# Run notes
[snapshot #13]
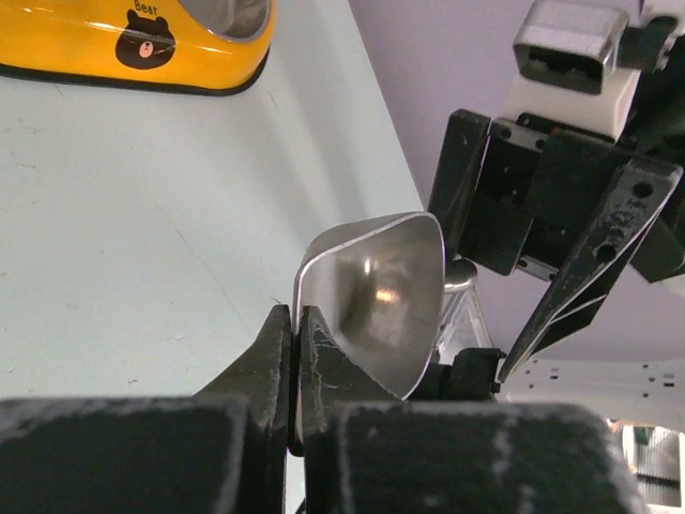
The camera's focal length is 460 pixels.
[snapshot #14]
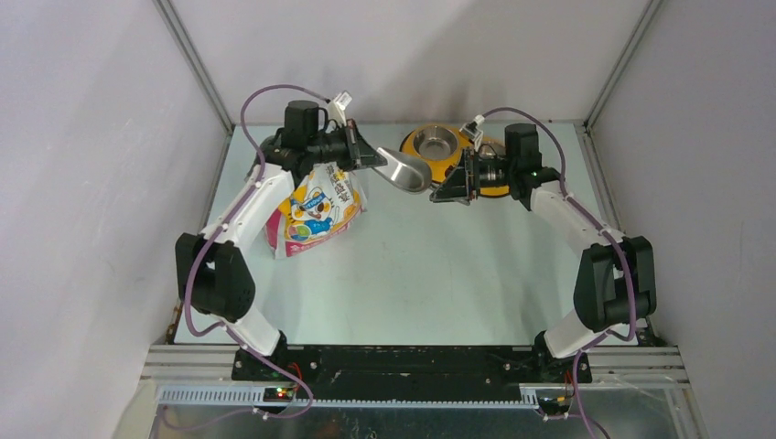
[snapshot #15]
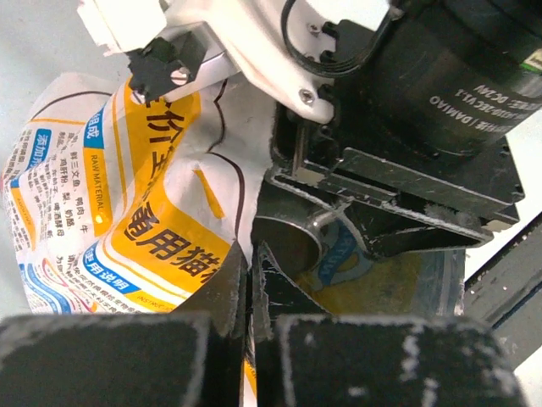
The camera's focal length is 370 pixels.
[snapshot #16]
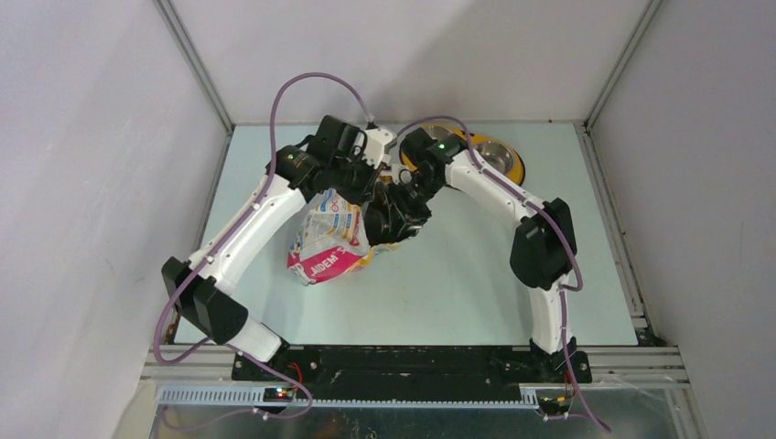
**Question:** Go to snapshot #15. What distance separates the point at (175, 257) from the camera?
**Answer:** 0.159 m

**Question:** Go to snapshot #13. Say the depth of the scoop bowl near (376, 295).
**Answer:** 0.195 m

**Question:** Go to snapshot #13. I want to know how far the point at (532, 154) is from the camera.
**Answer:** 0.259 m

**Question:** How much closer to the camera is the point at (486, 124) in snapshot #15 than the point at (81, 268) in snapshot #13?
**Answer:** 0.223 m

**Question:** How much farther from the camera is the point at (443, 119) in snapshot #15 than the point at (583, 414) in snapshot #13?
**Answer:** 0.079 m

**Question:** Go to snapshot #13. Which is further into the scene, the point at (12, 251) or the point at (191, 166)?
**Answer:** the point at (191, 166)

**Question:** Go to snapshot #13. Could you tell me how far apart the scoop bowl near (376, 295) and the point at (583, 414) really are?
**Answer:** 0.160 m

